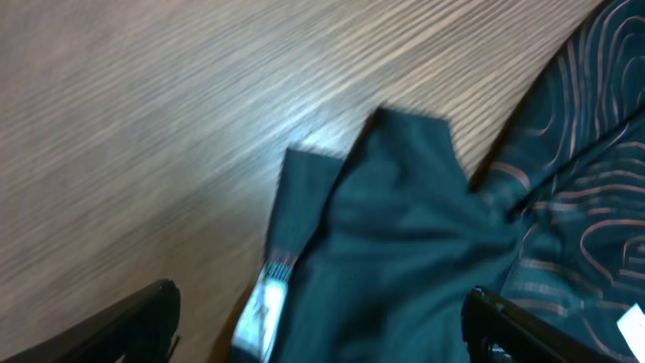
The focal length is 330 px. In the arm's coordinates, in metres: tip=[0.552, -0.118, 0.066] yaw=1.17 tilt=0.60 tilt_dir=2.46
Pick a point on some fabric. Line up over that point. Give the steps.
Fabric: pixel (390, 237)
Spot straight below the gripper: (296, 266)
Offset right in the picture ≈ 0.047 m
Offset up in the picture ≈ 0.014 m
Picture right, in the arm's axes = (cos(yaw), sin(yaw)) = (cos(1.17), sin(1.17)) = (0.390, 0.921)
Picture up, in the arm's axes = (-sin(yaw), cos(yaw)) = (-0.921, 0.390)
Move = offset right × picture right + offset up × picture up = 0.047 × (0.390, 0.921) + 0.014 × (-0.921, 0.390) = (0.005, 0.049) m
Goal = tip + move = (0.552, -0.118) + (0.005, 0.049) = (0.557, -0.069) m
Length of the move = √(0.005² + 0.049²) = 0.049 m
Lined up already (within 0.02 m)? 0.049 ≥ 0.02, so no
